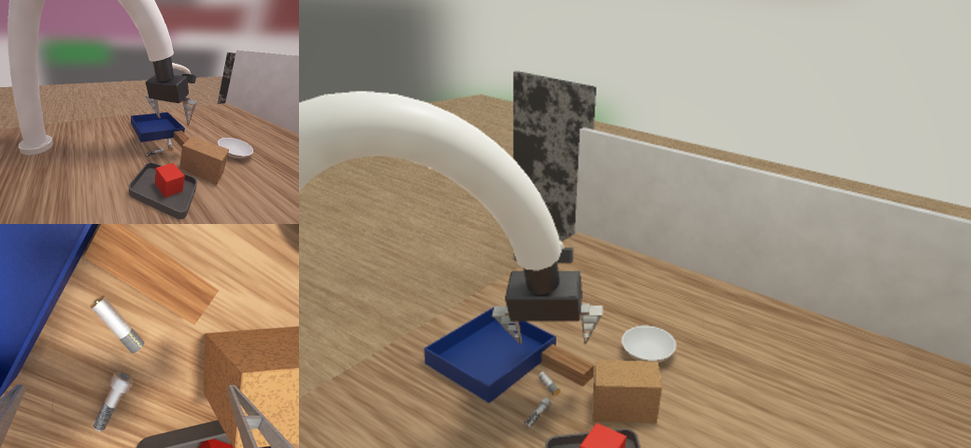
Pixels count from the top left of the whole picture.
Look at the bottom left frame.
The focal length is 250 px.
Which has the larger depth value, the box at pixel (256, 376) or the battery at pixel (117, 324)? the battery
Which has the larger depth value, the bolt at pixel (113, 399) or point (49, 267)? the bolt at pixel (113, 399)
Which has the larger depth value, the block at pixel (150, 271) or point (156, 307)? point (156, 307)
